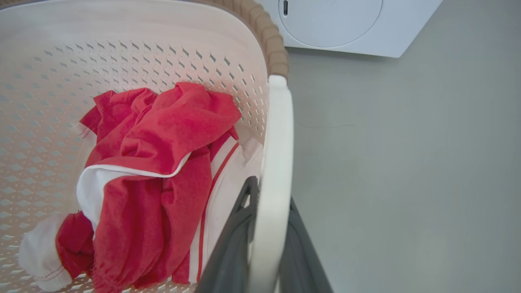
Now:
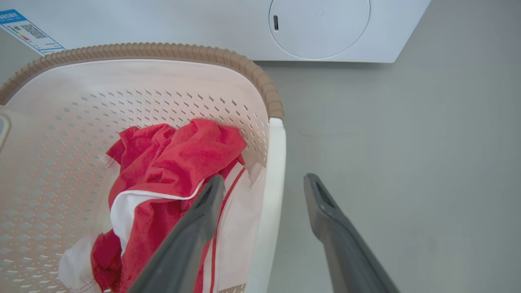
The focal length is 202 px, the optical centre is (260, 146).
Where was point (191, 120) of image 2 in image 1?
[176, 84]
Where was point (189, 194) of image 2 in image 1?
[170, 171]
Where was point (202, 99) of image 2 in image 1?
[188, 55]
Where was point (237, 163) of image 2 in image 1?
[230, 137]
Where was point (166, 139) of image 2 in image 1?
[146, 106]
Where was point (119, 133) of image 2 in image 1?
[94, 98]
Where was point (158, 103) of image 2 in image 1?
[136, 61]
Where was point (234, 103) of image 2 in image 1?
[227, 62]
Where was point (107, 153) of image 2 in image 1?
[81, 121]
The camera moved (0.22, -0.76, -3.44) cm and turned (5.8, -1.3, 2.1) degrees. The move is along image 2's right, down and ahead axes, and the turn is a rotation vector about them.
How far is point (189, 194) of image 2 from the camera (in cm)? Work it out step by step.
Match in image 1: (170, 171)
Lens distortion: small
Corrected for the turn = (170, 171) rotated by (-5.8, 1.3, -2.1) degrees = (175, 195)
Shift in x = 175 - 189 = -14 px
Pixels from centre = 175 - 260 = -85 px
Depth = (focal length × move right - pixels from centre × move ahead) / shift = (202 × 0.22 - (-85) × (-3.44)) / (-14) = (44.44 - 292.4) / (-14) = -247.96 / (-14) = 17.7 cm
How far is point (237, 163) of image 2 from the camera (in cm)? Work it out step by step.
Match in image 1: (230, 137)
Lens distortion: small
Corrected for the turn = (230, 137) rotated by (-5.8, 1.3, -2.1) degrees = (235, 158)
Shift in y = 158 - 163 = -5 px, too small to triangulate
Estimated depth ≈ 21.2 cm
